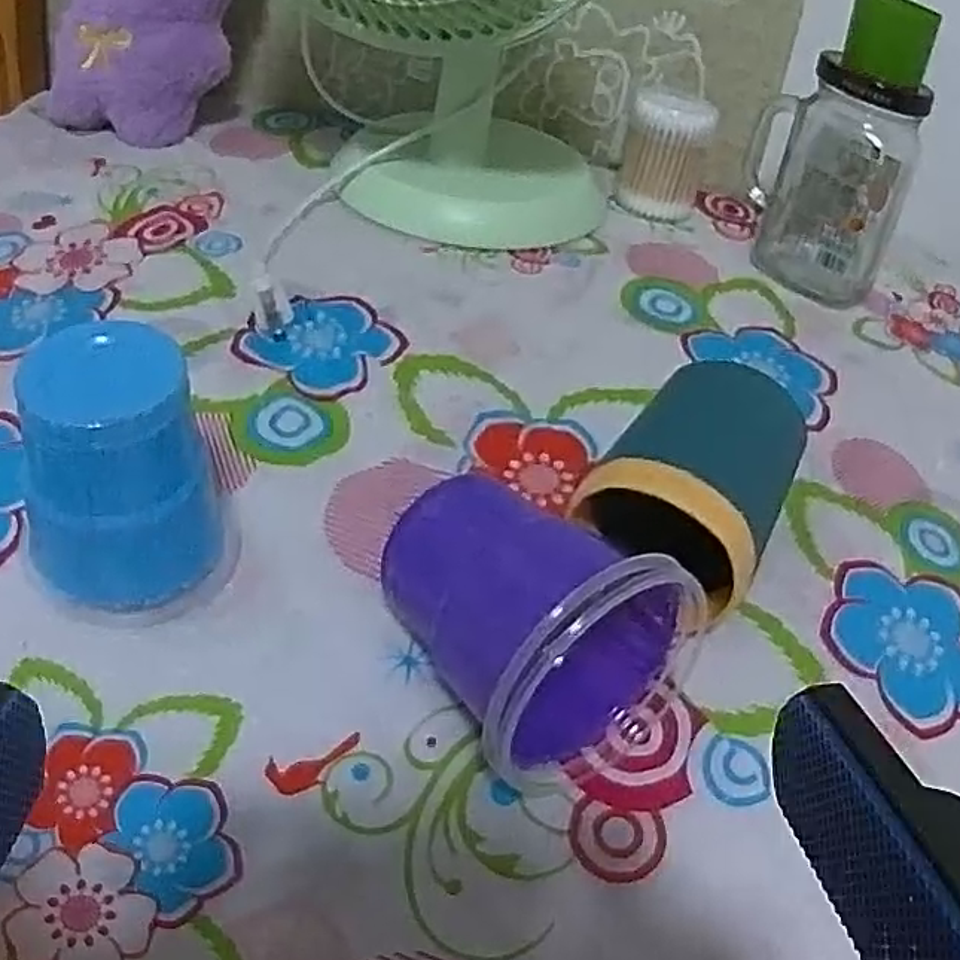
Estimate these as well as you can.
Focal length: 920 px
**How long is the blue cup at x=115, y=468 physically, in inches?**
About 3.6 in

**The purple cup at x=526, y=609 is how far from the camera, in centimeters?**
About 22.8 cm

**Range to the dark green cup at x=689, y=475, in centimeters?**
About 28.4 cm

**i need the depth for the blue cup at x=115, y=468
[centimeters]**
About 25.2 cm

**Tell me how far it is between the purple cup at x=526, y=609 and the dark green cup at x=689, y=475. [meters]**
About 0.088 m

